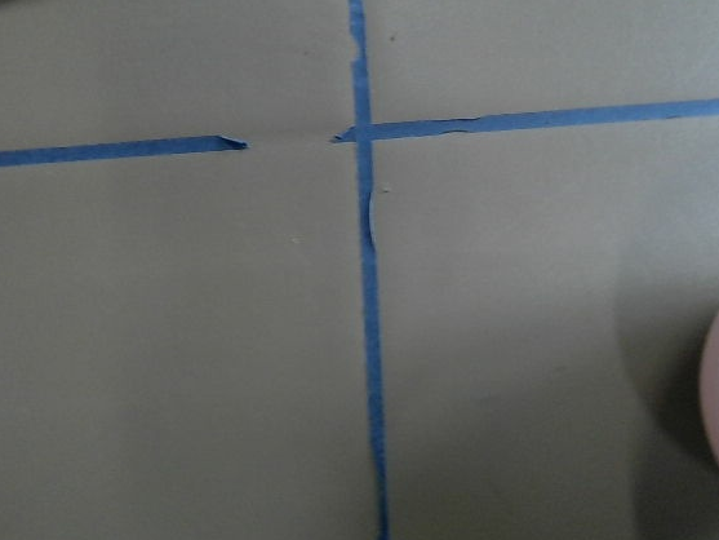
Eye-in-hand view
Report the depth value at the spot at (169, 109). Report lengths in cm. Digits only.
37.6
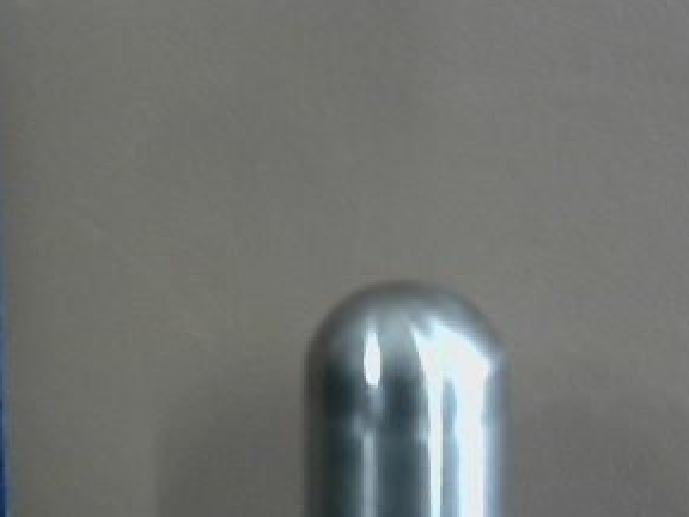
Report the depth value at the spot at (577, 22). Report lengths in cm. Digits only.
15.8
